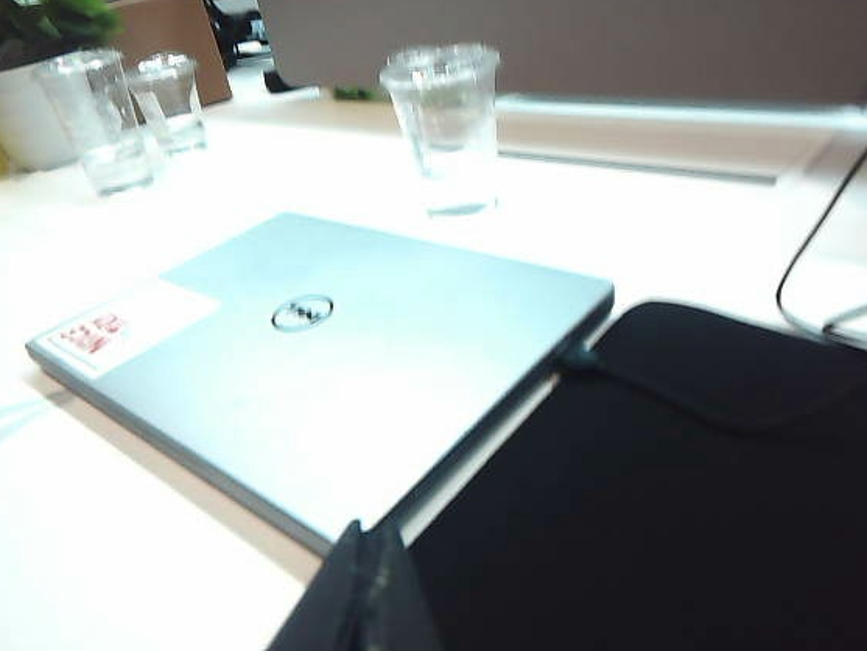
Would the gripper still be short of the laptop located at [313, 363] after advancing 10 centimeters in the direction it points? Yep.
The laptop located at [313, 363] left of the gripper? Yep.
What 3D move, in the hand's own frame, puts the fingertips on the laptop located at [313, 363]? Left: 6.8 centimeters; down: 16.7 centimeters; forward: 24.8 centimeters.
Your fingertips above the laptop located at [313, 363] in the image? Nope.
